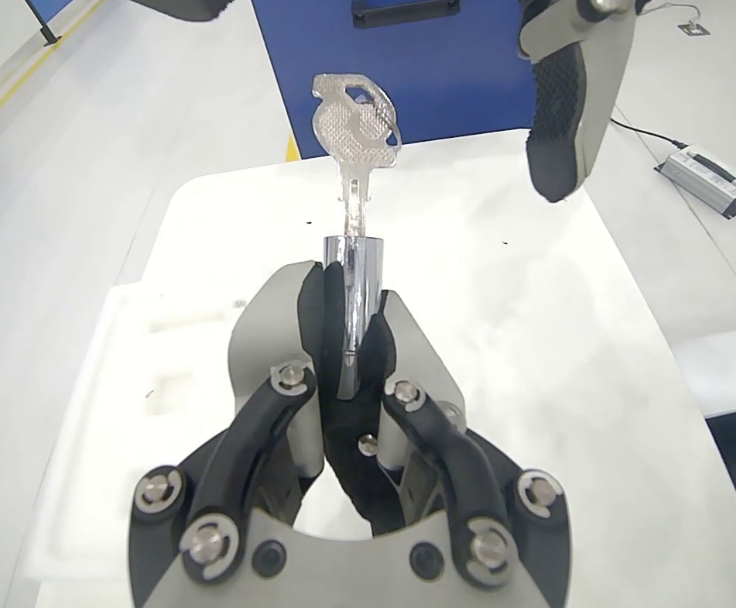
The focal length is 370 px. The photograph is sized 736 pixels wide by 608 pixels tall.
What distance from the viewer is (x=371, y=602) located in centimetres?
5.5

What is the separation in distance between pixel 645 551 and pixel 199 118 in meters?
2.246

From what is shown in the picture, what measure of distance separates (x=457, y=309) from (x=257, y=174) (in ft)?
1.287

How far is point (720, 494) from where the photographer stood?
0.931ft

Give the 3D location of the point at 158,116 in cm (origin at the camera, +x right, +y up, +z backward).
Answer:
(-115.4, 103.3, -193.5)

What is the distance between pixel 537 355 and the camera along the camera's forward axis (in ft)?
1.200

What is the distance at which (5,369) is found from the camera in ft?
3.812

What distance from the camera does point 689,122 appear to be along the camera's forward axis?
1404 millimetres

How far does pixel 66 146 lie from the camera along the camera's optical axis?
191.6cm

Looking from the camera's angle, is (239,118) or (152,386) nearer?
(152,386)

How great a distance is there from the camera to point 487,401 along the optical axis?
0.348 m

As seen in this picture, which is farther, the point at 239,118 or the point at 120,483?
the point at 239,118

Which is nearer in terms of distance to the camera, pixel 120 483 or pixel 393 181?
pixel 120 483

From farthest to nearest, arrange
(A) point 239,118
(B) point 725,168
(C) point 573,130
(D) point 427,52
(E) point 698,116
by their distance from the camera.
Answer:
1. (A) point 239,118
2. (E) point 698,116
3. (B) point 725,168
4. (D) point 427,52
5. (C) point 573,130

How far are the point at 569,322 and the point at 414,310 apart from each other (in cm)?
15.7

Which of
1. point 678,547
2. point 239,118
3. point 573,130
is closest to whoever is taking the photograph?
point 573,130

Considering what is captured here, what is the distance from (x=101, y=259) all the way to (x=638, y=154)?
207.4 centimetres

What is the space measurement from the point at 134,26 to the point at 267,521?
413.4cm

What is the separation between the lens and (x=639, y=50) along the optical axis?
1.706 m

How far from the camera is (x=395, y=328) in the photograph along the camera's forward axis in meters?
0.109

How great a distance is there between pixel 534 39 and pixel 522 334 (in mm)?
317

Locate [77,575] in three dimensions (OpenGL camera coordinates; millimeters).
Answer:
(-230, -216, -268)

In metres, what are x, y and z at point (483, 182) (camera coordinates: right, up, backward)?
(0.157, 0.165, -0.506)
